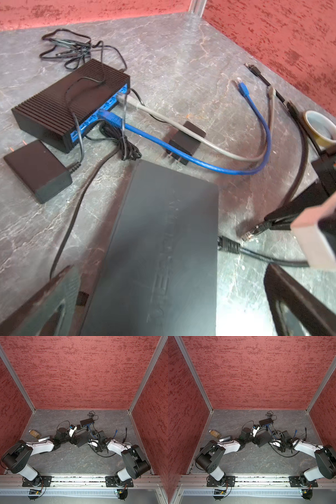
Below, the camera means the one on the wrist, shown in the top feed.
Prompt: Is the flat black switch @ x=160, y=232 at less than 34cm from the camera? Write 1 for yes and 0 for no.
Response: 1

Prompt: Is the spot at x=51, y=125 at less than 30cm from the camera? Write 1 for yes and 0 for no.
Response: 1

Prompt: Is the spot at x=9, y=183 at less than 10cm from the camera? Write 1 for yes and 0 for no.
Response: 0

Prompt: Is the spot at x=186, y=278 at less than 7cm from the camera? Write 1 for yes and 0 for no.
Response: 0

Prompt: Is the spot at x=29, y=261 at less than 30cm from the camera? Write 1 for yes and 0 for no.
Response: 1

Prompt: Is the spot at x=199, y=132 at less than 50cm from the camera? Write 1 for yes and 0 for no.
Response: 1

